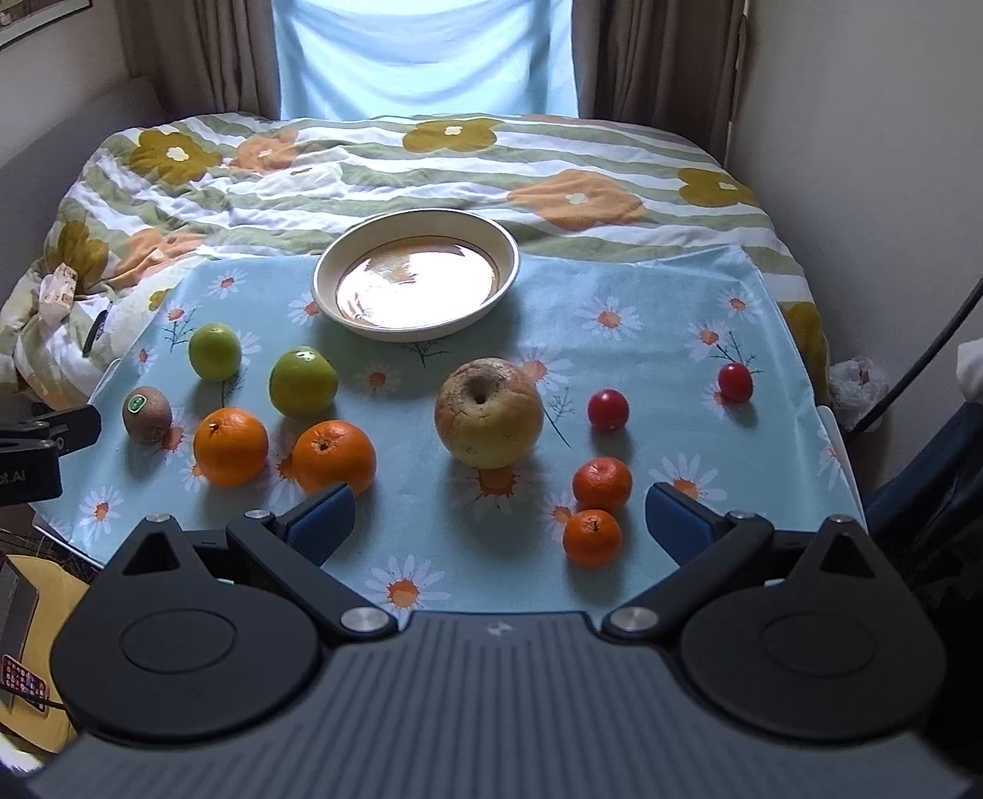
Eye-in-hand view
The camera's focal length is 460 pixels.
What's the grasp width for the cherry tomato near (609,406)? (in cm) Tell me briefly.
The cherry tomato near (609,406) measures 3.0 centimetres across.
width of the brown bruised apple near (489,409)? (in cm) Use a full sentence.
From the image, the width of the brown bruised apple near (489,409) is estimated at 6.8 centimetres.
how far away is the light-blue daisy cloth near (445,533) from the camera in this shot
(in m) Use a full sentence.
From where the picture was taken, the light-blue daisy cloth near (445,533) is about 0.288 metres away.
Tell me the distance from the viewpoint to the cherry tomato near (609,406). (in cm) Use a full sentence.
The cherry tomato near (609,406) lies at roughly 32.6 centimetres from the camera.
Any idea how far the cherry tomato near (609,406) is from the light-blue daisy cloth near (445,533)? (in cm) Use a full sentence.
The cherry tomato near (609,406) and the light-blue daisy cloth near (445,533) sit about 14.6 centimetres from each other.
